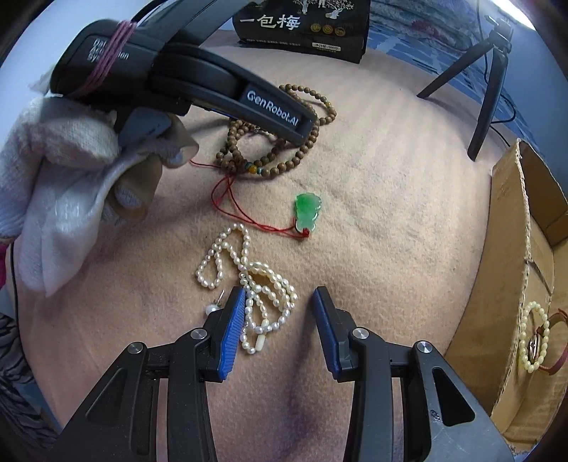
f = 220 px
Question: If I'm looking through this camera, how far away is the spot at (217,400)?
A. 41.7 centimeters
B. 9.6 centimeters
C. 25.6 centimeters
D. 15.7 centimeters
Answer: B

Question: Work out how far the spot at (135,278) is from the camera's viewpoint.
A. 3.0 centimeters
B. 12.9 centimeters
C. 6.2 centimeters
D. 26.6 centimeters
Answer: B

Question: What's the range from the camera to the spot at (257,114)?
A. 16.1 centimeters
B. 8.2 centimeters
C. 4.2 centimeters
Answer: B

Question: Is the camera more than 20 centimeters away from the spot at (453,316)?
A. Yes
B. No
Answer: B

